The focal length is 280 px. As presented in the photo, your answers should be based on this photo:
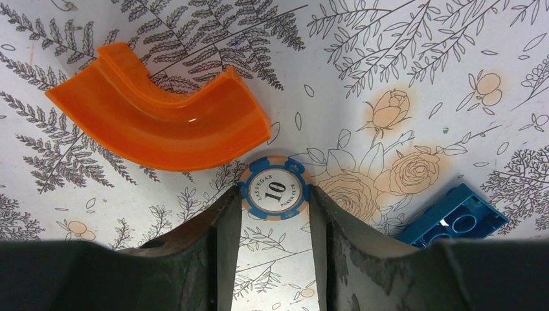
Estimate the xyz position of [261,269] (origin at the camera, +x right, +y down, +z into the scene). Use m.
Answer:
(-0.010, 0.072, 0.180)

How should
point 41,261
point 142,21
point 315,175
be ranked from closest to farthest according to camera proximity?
point 41,261 → point 142,21 → point 315,175

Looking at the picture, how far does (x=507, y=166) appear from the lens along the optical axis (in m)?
0.146

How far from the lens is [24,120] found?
131 mm

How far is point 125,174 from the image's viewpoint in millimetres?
145

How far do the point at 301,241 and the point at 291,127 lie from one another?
0.073 meters

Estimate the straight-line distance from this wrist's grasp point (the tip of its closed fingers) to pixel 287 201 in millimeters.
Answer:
8

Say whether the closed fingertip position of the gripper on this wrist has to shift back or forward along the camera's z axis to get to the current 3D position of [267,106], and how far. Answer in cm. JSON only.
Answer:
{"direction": "back", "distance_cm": 2.0}

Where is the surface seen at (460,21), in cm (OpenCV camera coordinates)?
(7.5, -5.6, 11.3)

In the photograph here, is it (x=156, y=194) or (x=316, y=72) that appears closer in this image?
(x=316, y=72)

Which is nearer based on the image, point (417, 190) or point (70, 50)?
point (70, 50)

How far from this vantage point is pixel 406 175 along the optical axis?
148 mm

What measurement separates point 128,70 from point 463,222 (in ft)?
0.591

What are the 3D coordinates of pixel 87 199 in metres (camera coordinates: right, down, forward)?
(-0.104, 0.022, 0.152)

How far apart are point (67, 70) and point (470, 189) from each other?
0.197 metres

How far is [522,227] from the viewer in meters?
0.166

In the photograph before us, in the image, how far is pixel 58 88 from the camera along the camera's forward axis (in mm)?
109

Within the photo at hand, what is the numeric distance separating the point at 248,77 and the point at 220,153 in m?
0.036

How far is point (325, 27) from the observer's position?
0.374ft

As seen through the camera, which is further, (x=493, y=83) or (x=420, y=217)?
(x=420, y=217)

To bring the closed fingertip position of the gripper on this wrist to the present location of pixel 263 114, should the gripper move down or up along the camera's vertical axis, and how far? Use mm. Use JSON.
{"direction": "up", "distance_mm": 37}

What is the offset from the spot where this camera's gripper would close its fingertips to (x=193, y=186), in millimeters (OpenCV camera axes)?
(-44, -3, 0)

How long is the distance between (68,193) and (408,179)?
0.184m

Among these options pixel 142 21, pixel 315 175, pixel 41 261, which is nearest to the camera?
pixel 41 261

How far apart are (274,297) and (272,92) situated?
5.63 inches

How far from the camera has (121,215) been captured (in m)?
0.158

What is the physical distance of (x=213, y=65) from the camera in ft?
0.395
